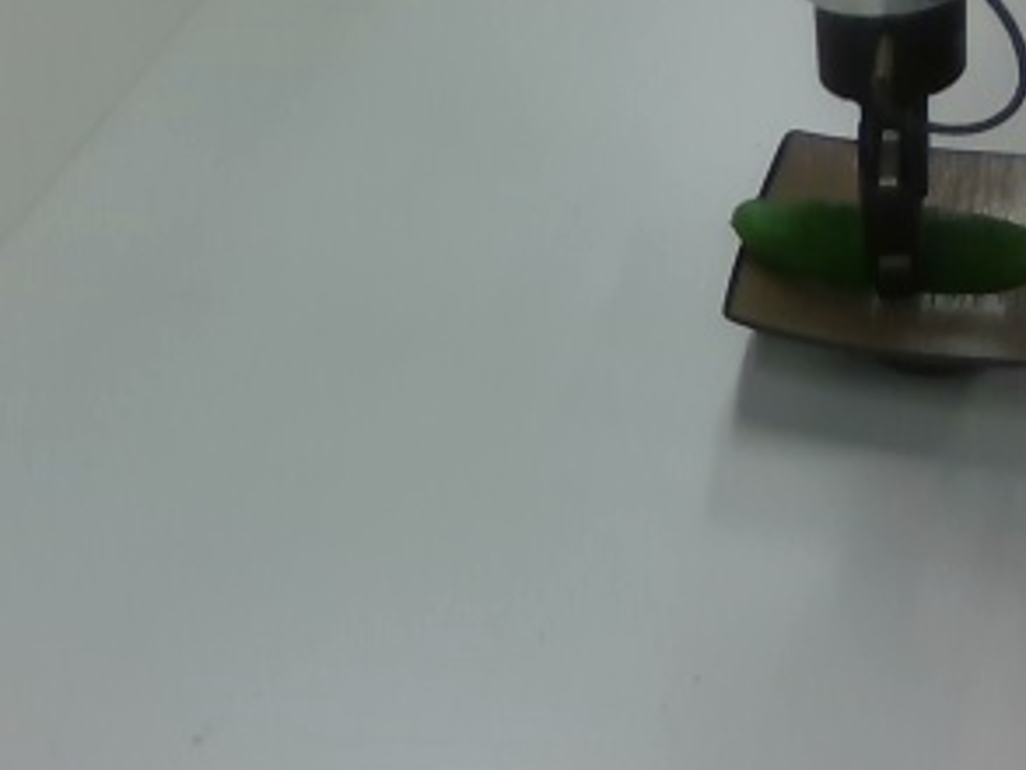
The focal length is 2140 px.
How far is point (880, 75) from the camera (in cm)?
109.2
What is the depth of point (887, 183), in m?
1.096
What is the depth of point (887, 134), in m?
1.111
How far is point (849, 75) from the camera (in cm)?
110.2
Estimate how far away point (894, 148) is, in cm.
110.7
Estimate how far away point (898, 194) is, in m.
1.097
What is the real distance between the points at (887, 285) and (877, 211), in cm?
7.2
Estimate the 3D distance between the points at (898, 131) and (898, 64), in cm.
3.9
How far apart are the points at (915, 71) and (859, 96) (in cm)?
3.1
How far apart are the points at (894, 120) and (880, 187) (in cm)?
3.7
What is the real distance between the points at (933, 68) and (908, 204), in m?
0.070
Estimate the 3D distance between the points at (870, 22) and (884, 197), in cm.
9.0
